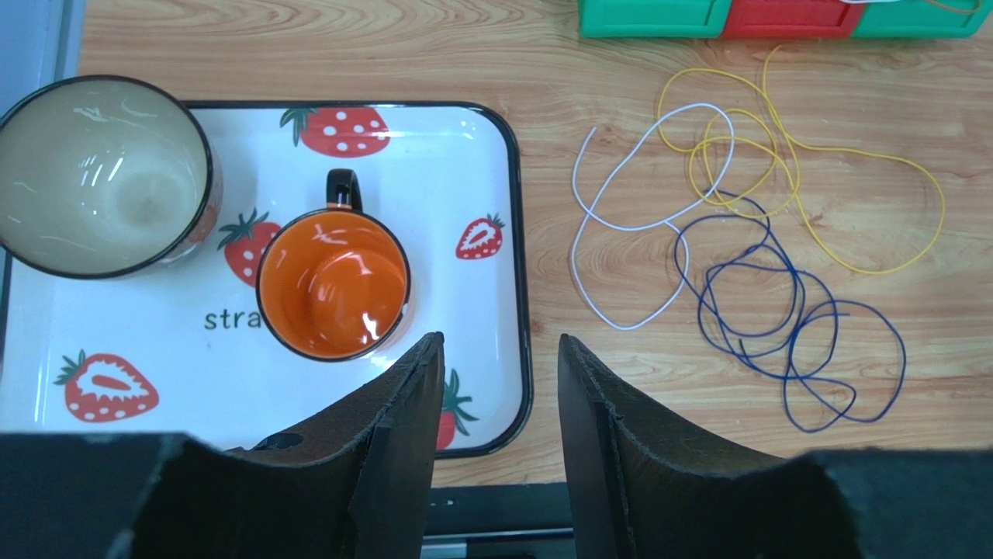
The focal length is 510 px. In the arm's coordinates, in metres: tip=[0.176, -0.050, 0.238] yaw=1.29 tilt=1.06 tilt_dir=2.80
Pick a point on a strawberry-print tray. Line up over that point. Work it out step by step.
Strawberry-print tray: pixel (146, 352)
Where the gripper would land: (469, 366)
Offset right in the picture ~ -0.228 m
Offset up in the picture ~ 0.007 m
Picture right, in the arm's axes = (cos(yaw), sin(yaw)) = (cos(1.29), sin(1.29)) = (0.277, 0.961)
Picture up, in the arm's axes = (-sin(yaw), cos(yaw)) = (-0.961, 0.277)
Move = offset right * picture right + offset up * picture up = -0.228 * (0.277, 0.961) + 0.007 * (-0.961, 0.277) = (-0.070, -0.217) m
Target = tip + move = (0.176, -0.050) + (-0.070, -0.217) = (0.106, -0.267) m
Distance to move = sqrt((-0.070)**2 + (-0.217)**2) = 0.228 m
Already lined up (within 0.02 m)? 0.228 >= 0.02, so no
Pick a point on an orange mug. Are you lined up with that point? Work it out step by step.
Orange mug: pixel (332, 289)
Where the gripper would land: (469, 366)
Offset right in the picture ~ -0.101 m
Offset up in the picture ~ 0.053 m
Picture right, in the arm's axes = (cos(yaw), sin(yaw)) = (cos(1.29), sin(1.29)) = (0.277, 0.961)
Picture up, in the arm's axes = (-sin(yaw), cos(yaw)) = (-0.961, 0.277)
Move = offset right * picture right + offset up * picture up = -0.101 * (0.277, 0.961) + 0.053 * (-0.961, 0.277) = (-0.079, -0.082) m
Target = tip + move = (0.176, -0.050) + (-0.079, -0.082) = (0.097, -0.132) m
Distance to move = sqrt((-0.079)**2 + (-0.082)**2) = 0.114 m
Lined up (within 0.02 m)? 0.114 >= 0.02, so no
